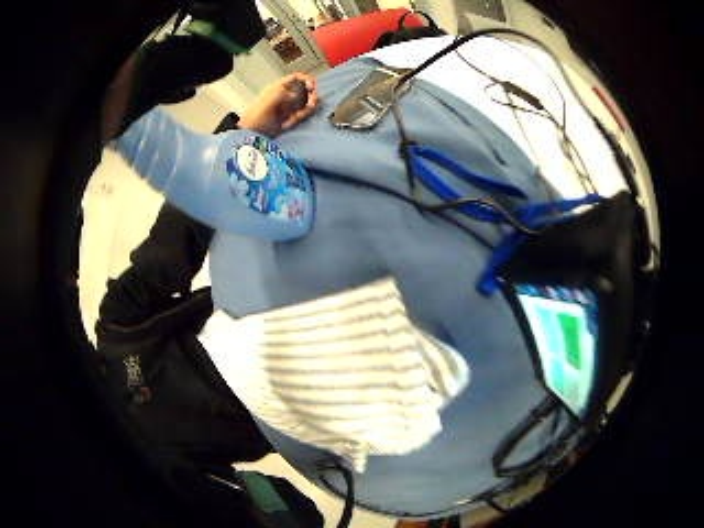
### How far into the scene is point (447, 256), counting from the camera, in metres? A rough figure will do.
Estimated at 0.12 metres.

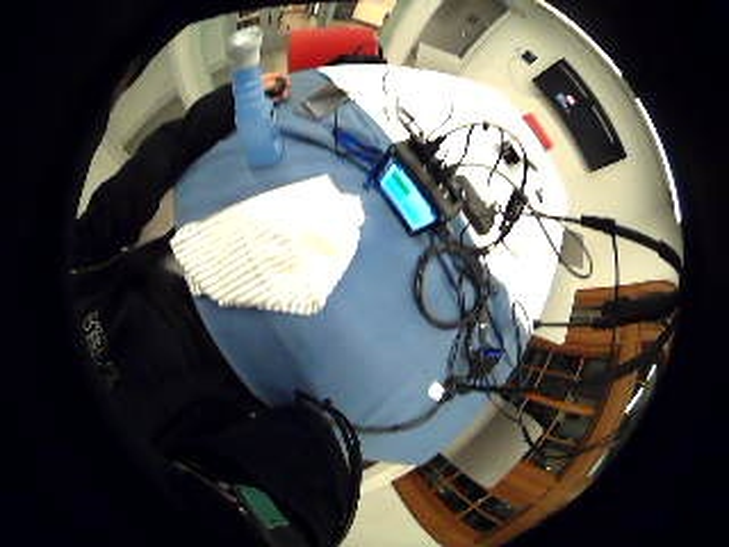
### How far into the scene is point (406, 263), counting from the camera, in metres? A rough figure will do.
Estimated at 0.30 metres.

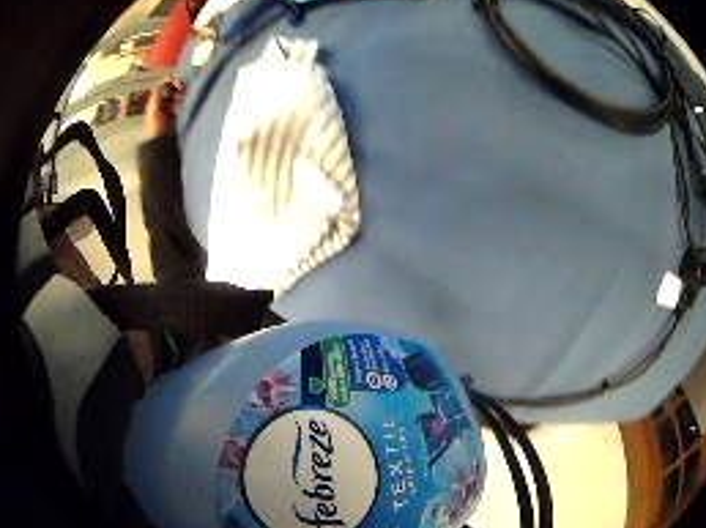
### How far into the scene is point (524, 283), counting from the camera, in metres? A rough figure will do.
Estimated at 0.11 metres.

